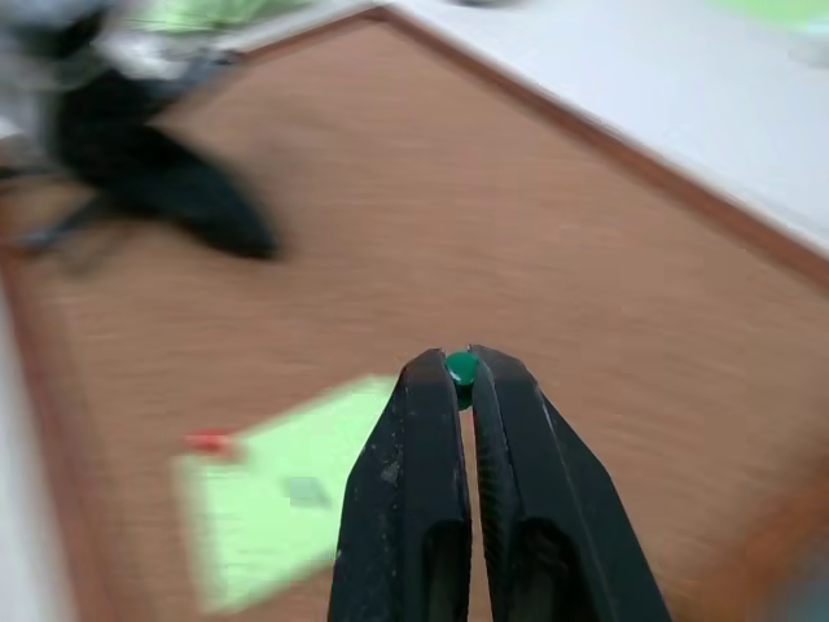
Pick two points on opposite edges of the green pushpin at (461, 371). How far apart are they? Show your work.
True size ≈ 1.1 cm
Edges: (461, 351), (461, 408)
Size in the image = 408 − 351 = 57 px
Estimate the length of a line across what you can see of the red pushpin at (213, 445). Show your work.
True size ≈ 1.7 cm
Edges: (188, 445), (236, 445)
Size in the image = 236 − 188 = 48 px
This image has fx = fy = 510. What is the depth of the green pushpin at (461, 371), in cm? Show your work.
Distance = focal length × true size ÷ size in the image = 510 × 1.1 ÷ 57 = 9.8 cm
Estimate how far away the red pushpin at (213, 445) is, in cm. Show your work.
Distance = focal length × true size ÷ size in the image = 510 × 1.7 ÷ 48 = 18.1 cm
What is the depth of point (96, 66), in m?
0.202
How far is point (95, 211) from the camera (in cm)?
23.9
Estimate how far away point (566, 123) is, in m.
0.274
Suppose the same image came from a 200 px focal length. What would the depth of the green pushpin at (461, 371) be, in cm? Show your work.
Distance = focal length × true size ÷ size in the image = 200 × 1.1 ÷ 57 = 3.9 cm
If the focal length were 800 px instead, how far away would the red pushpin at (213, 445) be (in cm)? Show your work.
Distance = focal length × true size ÷ size in the image = 800 × 1.7 ÷ 48 = 28.3 cm
